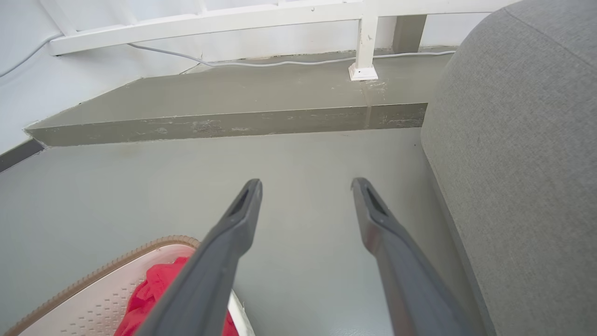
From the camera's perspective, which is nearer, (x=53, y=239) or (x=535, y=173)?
(x=535, y=173)

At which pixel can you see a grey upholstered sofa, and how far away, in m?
[513, 140], 0.204 m

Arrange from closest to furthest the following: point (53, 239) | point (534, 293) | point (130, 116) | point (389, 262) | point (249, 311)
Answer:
point (389, 262) < point (534, 293) < point (249, 311) < point (53, 239) < point (130, 116)

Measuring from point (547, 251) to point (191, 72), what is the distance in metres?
0.941

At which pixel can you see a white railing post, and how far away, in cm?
(364, 51), 57.7 cm

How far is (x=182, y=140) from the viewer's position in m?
0.644

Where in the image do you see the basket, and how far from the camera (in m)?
[93, 298], 0.282 m

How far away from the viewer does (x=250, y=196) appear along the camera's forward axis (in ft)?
0.311

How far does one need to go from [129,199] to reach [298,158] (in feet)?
1.330

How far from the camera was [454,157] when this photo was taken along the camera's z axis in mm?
295

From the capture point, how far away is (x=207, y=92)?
0.665 meters

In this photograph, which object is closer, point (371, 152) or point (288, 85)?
point (371, 152)

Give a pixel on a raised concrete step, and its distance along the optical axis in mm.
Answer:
(224, 123), 601 mm

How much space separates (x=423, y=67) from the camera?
2.070 feet

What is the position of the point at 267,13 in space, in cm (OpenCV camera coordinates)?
(-7.0, -35.3, 51.7)

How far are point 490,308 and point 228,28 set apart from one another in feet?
2.235

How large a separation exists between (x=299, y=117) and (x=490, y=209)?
1.414 ft

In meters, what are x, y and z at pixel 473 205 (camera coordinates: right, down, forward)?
(0.202, 0.044, 0.259)

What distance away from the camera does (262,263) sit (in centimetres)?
39.7

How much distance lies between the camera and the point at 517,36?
220 millimetres

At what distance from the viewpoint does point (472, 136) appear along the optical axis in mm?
258
